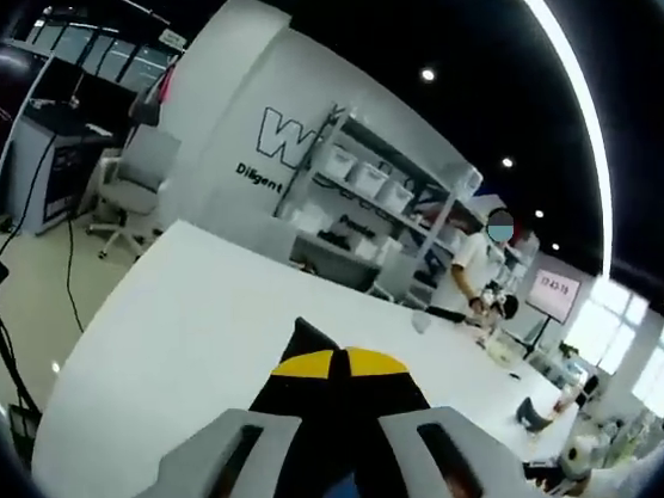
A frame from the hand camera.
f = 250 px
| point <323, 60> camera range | 222.3cm |
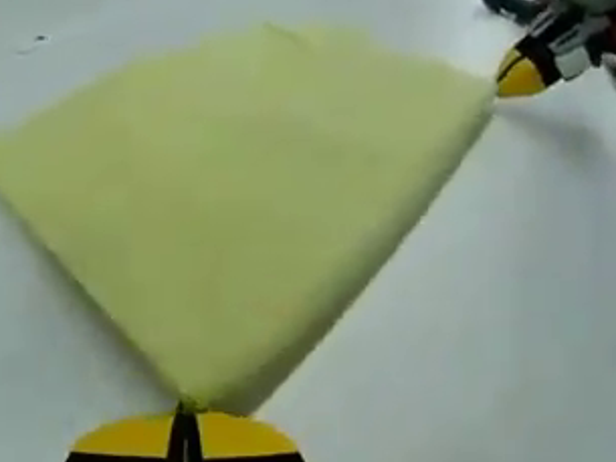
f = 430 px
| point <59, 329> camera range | 13.6cm |
